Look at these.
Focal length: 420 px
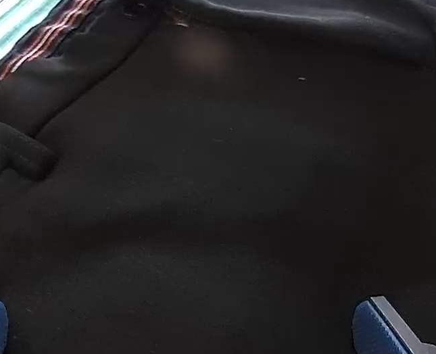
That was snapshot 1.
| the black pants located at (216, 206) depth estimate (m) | 0.12 |
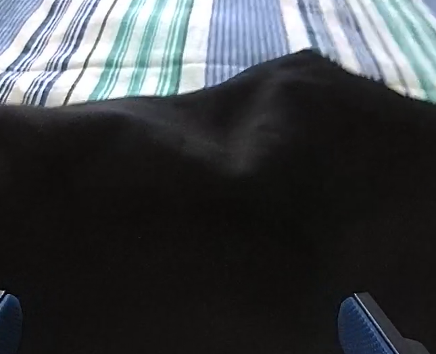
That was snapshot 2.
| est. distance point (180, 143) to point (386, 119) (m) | 0.09 |
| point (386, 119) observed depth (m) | 0.17 |
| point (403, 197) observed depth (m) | 0.16 |
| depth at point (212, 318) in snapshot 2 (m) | 0.13 |
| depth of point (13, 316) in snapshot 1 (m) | 0.10 |
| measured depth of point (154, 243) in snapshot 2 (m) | 0.14 |
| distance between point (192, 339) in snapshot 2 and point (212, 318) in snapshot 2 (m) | 0.01 |
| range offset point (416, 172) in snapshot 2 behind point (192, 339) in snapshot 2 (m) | 0.04 |
